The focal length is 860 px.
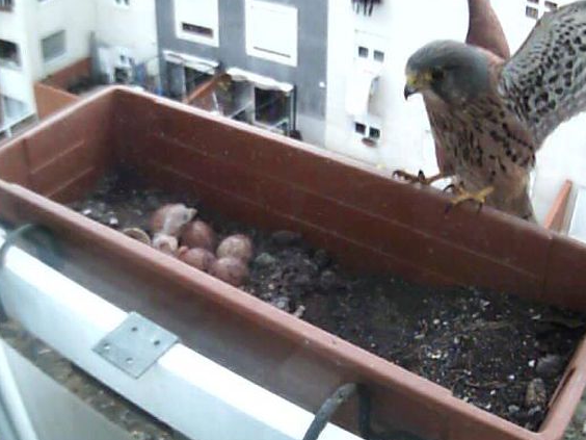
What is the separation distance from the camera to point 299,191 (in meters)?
0.99

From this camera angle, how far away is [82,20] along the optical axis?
1.14 meters

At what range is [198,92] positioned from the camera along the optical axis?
1.24 m

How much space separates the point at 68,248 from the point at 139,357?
0.62ft

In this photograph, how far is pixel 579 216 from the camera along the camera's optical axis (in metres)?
1.12

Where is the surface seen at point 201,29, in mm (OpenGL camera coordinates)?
(-127, 262, -1187)

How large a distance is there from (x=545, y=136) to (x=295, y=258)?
1.04ft

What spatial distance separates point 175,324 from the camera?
32.2 inches

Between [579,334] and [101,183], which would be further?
[101,183]

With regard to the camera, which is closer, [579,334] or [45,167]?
[579,334]

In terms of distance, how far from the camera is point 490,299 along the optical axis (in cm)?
89

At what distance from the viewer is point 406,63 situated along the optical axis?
2.94 feet

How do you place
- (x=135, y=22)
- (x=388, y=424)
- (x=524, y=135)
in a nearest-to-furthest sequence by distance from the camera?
(x=388, y=424) < (x=524, y=135) < (x=135, y=22)

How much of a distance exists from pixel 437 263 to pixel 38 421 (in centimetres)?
46

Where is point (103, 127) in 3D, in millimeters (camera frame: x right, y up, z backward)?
(-235, 115, -1072)

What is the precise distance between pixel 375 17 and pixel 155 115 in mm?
307

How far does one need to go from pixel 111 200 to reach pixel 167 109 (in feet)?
0.44

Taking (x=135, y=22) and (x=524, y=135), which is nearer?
(x=524, y=135)

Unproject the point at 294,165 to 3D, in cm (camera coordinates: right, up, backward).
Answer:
(0, 6, -98)

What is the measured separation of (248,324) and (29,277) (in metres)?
0.22

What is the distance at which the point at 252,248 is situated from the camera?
3.34 ft

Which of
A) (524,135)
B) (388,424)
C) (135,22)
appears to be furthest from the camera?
(135,22)

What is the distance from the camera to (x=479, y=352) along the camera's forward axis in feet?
2.76
